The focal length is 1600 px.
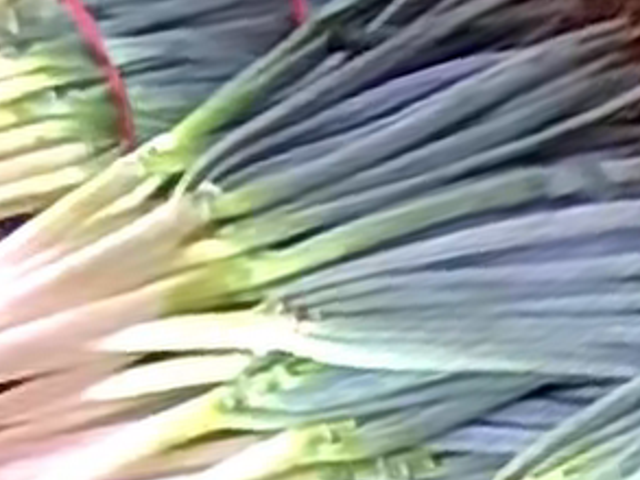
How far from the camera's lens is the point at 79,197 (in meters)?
1.239

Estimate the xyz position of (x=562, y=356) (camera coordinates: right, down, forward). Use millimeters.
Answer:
(169, 83, 1155)

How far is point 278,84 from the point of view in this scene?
4.390ft

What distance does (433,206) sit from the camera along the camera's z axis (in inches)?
48.12

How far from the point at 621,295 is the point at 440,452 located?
0.569ft

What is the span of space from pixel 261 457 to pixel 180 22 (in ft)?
1.483

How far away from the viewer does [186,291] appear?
1.156 meters

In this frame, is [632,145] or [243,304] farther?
[632,145]

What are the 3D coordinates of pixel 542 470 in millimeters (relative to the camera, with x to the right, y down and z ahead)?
(123, 129, 912)

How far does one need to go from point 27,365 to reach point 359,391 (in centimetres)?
23.6

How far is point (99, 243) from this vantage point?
3.734ft

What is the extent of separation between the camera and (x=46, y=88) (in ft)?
4.467

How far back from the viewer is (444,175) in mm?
1250

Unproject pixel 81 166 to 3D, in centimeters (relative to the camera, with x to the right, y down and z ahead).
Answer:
(-20.7, -6.5, 138.8)

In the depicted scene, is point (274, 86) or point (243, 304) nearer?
point (243, 304)

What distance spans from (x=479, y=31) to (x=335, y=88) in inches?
7.39

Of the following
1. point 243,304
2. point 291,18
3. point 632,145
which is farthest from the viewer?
point 291,18

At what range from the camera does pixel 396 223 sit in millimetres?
1211

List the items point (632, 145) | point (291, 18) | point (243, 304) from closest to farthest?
point (243, 304) < point (632, 145) < point (291, 18)

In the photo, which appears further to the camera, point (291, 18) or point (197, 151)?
point (291, 18)

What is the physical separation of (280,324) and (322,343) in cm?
3.5

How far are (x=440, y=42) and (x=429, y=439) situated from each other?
0.403m

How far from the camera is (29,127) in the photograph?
1361 millimetres
